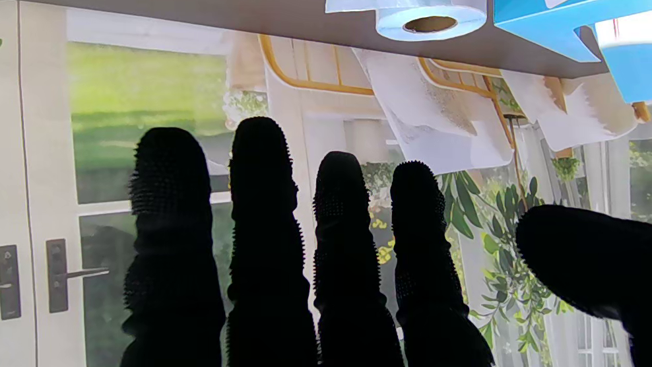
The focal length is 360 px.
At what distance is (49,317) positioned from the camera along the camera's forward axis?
379mm

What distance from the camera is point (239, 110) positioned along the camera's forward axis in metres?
0.472

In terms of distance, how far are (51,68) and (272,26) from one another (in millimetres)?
249

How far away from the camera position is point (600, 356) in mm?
810

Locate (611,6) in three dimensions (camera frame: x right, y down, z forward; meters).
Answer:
(0.210, -0.130, 0.255)

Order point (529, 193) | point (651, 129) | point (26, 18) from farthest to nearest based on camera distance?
1. point (651, 129)
2. point (529, 193)
3. point (26, 18)

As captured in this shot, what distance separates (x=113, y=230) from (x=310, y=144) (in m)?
0.263

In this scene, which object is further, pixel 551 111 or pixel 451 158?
pixel 551 111

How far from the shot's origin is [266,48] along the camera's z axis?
19.35 inches

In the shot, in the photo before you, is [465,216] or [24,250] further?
[465,216]

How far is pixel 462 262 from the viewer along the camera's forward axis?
0.617 meters

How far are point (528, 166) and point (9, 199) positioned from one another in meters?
0.823

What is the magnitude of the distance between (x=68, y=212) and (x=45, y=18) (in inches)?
8.06

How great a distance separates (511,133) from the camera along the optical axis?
72.1 centimetres

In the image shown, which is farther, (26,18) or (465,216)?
(465,216)

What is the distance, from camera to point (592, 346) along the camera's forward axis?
802mm

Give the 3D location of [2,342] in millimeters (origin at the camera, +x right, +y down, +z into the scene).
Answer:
(-320, 156, 362)

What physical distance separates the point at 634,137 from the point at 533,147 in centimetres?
36.5

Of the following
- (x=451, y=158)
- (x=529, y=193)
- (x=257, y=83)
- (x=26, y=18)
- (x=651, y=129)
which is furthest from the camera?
(x=651, y=129)

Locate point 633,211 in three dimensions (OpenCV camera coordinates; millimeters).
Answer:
(785, 72, 901)

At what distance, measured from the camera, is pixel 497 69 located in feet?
2.355

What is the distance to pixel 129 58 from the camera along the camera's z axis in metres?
0.414

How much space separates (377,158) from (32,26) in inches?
17.63
